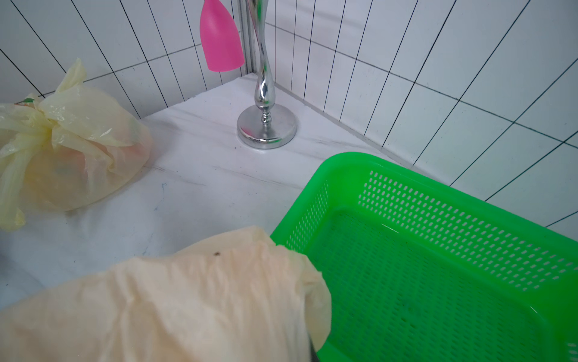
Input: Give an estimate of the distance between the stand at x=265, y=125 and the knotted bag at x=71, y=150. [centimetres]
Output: Around 36.8 cm
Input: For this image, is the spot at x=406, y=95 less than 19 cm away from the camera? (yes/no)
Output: No
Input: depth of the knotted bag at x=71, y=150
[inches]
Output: Around 14.1 in
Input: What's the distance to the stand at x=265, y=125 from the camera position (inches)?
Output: Around 19.4 in
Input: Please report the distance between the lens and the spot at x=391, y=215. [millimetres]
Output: Around 340 mm
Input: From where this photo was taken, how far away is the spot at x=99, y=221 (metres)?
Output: Around 0.352 m
